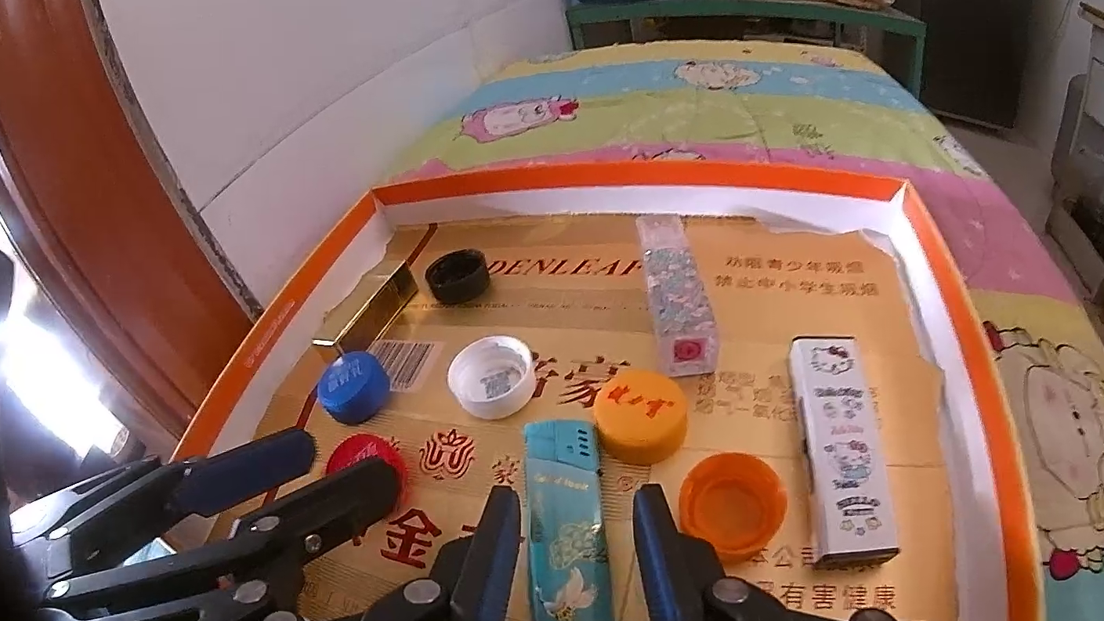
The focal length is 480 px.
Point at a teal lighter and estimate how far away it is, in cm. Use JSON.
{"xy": [570, 572], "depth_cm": 12.1}
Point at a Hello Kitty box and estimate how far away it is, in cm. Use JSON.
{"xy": [852, 511], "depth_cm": 11.5}
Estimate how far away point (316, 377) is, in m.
0.201
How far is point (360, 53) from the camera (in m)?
0.334
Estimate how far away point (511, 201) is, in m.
0.249
